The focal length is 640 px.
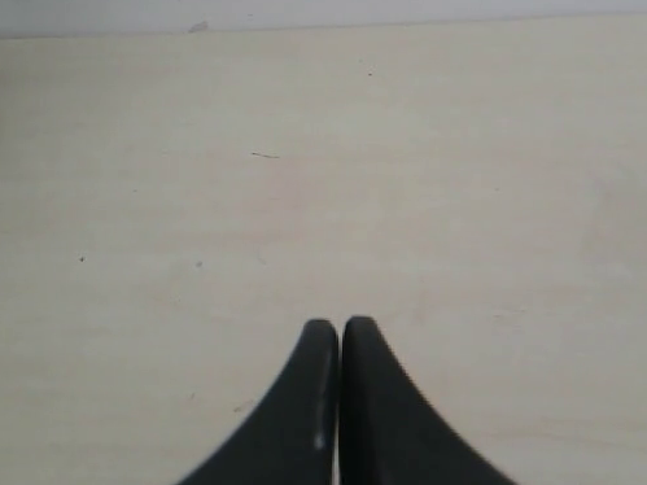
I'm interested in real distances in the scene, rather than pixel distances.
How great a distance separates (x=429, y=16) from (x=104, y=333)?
1.458 feet

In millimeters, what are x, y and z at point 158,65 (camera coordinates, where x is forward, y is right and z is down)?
(614, -159, -171)

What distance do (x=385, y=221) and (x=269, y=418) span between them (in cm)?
32.9

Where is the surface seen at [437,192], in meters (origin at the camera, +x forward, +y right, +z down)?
(0.424, 0.076, -0.033)

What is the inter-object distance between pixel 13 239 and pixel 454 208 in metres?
0.289

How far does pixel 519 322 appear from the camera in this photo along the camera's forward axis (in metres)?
0.336

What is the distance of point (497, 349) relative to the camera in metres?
0.325

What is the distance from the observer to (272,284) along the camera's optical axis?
375 millimetres

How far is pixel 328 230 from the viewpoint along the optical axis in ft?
1.333

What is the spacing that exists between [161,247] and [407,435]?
1.144 ft

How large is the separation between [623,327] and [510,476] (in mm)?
105

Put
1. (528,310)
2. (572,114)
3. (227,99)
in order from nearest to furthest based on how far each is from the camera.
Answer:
(528,310)
(572,114)
(227,99)

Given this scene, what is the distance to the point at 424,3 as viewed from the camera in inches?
24.25

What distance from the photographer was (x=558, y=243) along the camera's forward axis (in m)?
0.377

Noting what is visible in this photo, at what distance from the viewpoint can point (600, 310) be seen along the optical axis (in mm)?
337

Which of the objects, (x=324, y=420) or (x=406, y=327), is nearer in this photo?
(x=324, y=420)

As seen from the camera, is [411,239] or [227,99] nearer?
[411,239]

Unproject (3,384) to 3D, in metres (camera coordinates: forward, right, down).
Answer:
(0.341, -0.163, 0.072)

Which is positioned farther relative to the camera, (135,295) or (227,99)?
(227,99)

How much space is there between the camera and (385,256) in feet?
1.257

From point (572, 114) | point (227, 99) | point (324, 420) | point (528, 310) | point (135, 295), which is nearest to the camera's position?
point (324, 420)

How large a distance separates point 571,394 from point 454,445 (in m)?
0.249

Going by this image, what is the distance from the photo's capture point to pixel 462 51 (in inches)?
22.71
